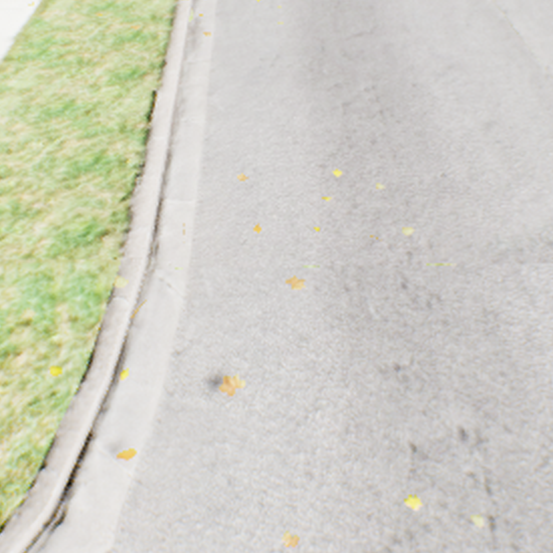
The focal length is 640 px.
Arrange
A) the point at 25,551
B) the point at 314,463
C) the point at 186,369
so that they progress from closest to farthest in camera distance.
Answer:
the point at 25,551 → the point at 314,463 → the point at 186,369

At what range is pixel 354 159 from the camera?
617 cm

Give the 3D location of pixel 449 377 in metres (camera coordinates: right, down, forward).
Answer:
(1.15, 0.63, 4.50)

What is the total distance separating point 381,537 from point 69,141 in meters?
4.42

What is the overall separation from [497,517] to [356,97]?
4560mm

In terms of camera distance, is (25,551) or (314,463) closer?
(25,551)

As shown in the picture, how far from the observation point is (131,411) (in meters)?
4.25

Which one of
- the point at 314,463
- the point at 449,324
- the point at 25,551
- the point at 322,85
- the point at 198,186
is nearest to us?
the point at 25,551

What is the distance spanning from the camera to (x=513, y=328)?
4.79 m

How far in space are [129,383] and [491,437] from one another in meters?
2.31

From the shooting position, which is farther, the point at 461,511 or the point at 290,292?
the point at 290,292

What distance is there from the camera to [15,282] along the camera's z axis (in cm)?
486

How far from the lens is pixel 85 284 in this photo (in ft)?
15.9

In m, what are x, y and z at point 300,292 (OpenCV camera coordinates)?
(0.18, 0.09, 5.00)

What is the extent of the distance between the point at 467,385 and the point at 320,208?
1990 mm

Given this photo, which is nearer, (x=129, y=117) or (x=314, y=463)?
(x=314, y=463)

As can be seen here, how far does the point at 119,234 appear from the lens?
5235 mm

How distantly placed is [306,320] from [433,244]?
135cm

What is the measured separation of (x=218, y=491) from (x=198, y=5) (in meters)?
7.03

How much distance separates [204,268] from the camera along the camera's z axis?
516 centimetres

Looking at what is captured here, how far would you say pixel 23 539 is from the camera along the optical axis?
12.0ft

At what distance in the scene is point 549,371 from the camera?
179 inches

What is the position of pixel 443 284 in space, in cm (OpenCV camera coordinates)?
(129, 3, 507)
